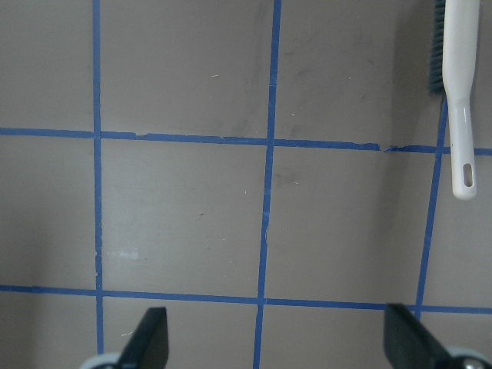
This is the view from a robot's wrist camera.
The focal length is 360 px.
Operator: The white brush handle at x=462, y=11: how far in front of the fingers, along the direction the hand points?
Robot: 286 millimeters
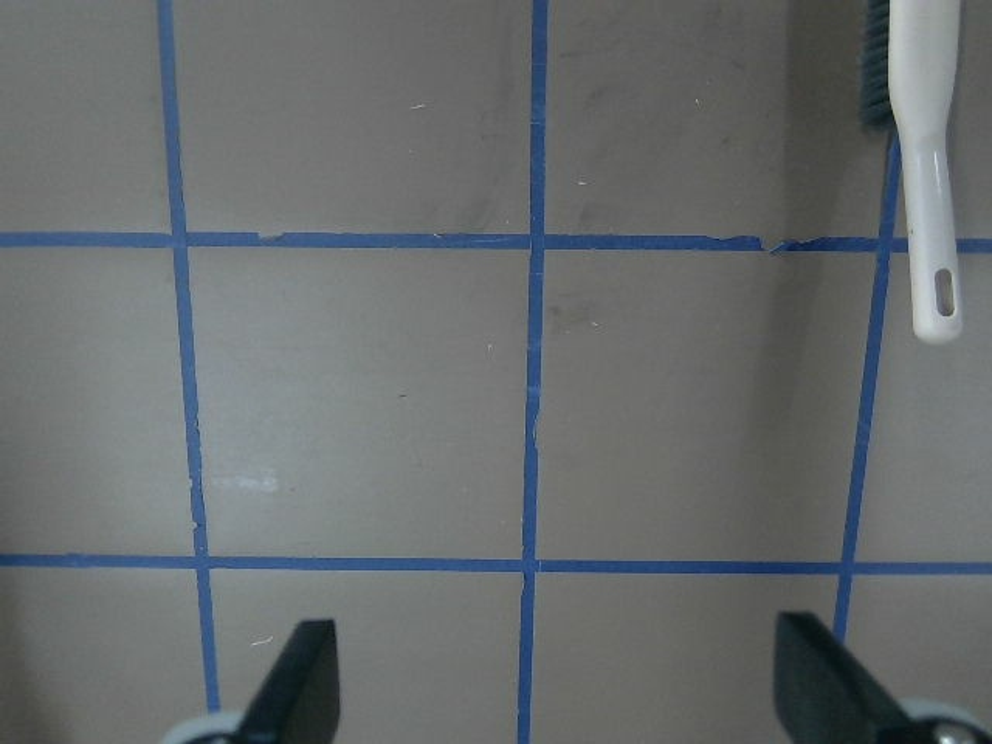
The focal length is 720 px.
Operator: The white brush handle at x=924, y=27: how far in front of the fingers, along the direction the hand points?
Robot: 279 millimeters
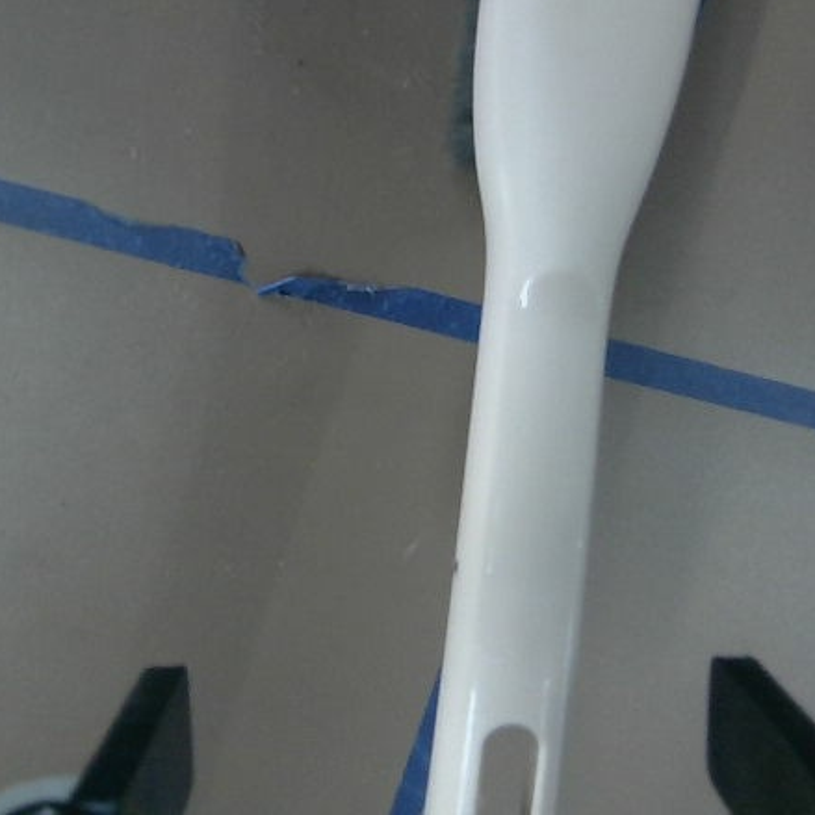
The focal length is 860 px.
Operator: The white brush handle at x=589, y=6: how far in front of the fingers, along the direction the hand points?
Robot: 9 millimeters
